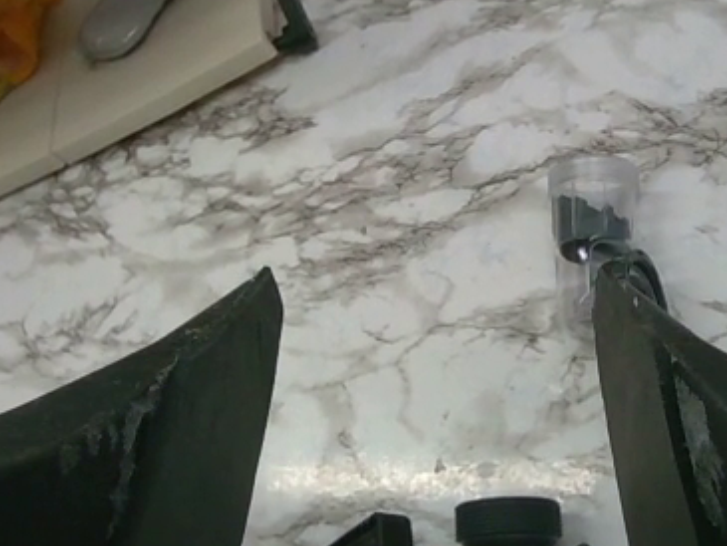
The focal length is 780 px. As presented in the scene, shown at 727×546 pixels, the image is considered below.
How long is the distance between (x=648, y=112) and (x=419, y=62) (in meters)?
0.198

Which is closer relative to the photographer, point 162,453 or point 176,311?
point 162,453

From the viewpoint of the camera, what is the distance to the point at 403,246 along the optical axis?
1.853 ft

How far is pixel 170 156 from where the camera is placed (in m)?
0.711

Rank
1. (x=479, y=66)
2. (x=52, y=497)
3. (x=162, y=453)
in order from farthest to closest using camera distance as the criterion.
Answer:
1. (x=479, y=66)
2. (x=162, y=453)
3. (x=52, y=497)

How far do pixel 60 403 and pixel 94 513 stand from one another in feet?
0.059

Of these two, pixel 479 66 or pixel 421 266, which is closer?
pixel 421 266

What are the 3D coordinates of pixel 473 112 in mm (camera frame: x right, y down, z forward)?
(84, -122, 584)

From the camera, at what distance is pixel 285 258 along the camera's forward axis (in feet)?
1.992

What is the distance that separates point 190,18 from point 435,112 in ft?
0.909

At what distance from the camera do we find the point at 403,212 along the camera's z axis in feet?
1.890

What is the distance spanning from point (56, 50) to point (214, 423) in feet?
2.576

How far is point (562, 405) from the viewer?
1.535 feet

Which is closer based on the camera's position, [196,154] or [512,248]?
[512,248]

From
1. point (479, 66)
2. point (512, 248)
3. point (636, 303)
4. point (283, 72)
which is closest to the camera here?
point (636, 303)

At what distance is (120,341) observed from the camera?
0.647m

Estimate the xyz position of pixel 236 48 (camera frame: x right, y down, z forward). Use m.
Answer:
(-0.109, -0.194, 0.680)

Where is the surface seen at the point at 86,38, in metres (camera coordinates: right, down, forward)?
(-0.265, -0.226, 0.771)

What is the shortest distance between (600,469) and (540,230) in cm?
16.1

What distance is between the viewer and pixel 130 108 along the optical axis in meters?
0.716

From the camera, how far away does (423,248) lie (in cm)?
55.6

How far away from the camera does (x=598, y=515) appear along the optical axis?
0.436 meters

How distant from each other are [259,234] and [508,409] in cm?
25.2
